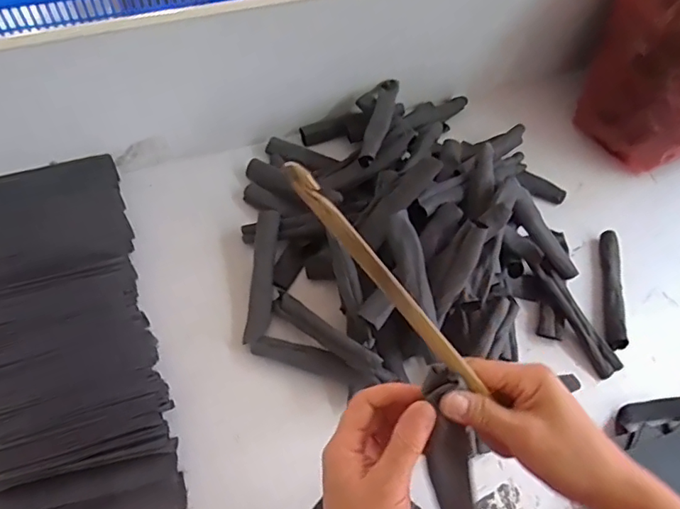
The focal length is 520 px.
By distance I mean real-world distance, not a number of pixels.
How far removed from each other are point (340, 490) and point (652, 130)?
770mm

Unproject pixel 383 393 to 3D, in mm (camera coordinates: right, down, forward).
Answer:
(31, 99, 371)

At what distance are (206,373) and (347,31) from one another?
619 millimetres

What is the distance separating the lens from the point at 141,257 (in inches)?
28.84

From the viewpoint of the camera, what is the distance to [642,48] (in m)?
0.773

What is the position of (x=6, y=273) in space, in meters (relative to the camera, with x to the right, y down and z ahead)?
(-0.436, 0.025, 0.675)

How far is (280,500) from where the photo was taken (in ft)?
2.007

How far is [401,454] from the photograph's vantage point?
345mm

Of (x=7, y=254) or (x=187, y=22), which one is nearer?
(x=7, y=254)

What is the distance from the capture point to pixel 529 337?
2.374ft

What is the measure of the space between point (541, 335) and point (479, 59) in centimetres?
48.9

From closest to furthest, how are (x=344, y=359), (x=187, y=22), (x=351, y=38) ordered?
1. (x=344, y=359)
2. (x=187, y=22)
3. (x=351, y=38)

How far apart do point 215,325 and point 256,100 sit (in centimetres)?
42.5

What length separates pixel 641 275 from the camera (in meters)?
0.796

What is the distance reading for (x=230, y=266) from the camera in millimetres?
736

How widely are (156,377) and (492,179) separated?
1.658 feet

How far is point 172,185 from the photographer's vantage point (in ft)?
2.682

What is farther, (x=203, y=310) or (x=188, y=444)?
(x=203, y=310)

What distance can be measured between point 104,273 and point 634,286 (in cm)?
74.5

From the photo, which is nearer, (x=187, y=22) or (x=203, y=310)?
(x=203, y=310)

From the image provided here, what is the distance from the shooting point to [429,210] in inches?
26.52

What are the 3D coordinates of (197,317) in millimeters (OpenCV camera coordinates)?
(-192, 85, 698)

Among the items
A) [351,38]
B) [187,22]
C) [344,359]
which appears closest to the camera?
[344,359]
